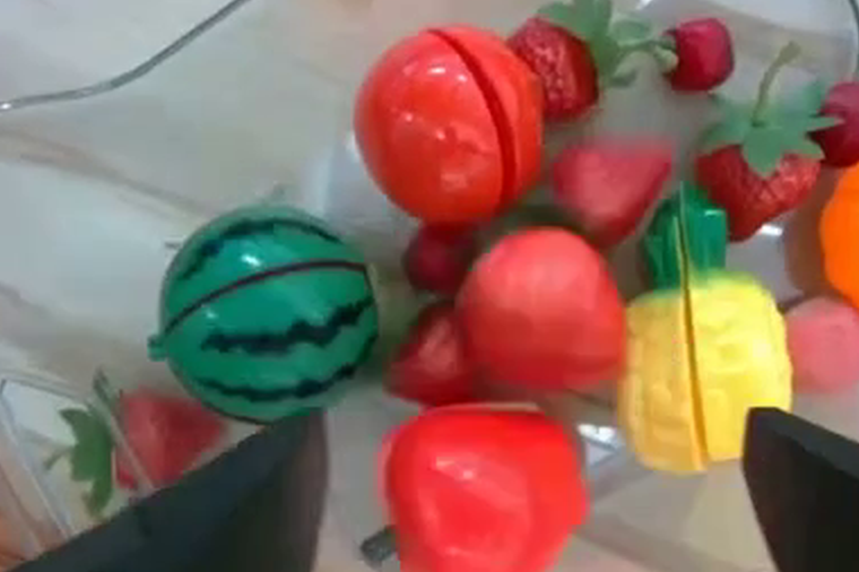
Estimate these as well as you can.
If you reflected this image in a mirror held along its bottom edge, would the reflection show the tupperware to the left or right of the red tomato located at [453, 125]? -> Left.
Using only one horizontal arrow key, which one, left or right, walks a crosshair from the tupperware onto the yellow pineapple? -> Right.
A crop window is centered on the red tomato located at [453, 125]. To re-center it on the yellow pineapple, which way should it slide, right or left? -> Right.
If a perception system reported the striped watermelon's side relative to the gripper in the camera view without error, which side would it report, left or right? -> Left.
